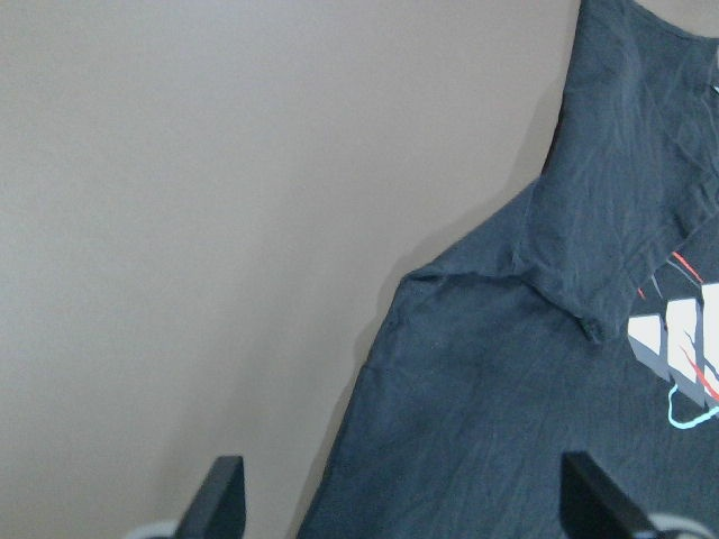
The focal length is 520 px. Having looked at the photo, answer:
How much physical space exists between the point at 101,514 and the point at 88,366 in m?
0.07

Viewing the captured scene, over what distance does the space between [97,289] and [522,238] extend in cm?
25.1

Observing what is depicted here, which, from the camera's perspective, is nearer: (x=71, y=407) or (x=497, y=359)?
(x=71, y=407)

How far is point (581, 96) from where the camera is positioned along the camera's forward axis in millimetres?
383

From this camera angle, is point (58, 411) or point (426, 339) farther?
point (426, 339)

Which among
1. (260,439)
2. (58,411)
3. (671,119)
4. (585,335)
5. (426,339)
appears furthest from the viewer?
(671,119)

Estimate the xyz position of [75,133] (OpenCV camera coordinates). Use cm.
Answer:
(-13.1, -6.4, 24.1)

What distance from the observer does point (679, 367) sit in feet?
1.25

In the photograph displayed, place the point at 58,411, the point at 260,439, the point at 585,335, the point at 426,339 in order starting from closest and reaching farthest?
the point at 58,411, the point at 260,439, the point at 426,339, the point at 585,335

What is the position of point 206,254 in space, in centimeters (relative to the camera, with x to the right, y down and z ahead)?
(-7.6, -0.9, 25.8)

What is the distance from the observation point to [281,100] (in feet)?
0.94

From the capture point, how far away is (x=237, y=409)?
0.852ft

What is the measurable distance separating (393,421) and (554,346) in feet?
0.42

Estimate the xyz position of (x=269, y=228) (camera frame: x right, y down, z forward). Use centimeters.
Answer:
(-4.7, -2.3, 27.2)

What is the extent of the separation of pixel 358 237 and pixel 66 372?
0.515ft

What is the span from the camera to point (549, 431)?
0.33 meters

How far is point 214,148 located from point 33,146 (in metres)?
0.08

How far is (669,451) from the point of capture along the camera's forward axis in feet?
1.20

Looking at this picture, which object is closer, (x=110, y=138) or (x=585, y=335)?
(x=110, y=138)

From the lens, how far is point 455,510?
0.976ft

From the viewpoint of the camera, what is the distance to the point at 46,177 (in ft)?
0.77

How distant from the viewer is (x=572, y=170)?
36.8 cm

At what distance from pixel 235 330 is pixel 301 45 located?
0.542ft
